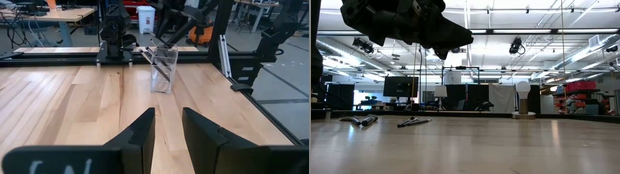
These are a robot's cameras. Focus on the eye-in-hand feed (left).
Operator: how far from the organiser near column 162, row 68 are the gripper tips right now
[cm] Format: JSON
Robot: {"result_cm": 31.2}
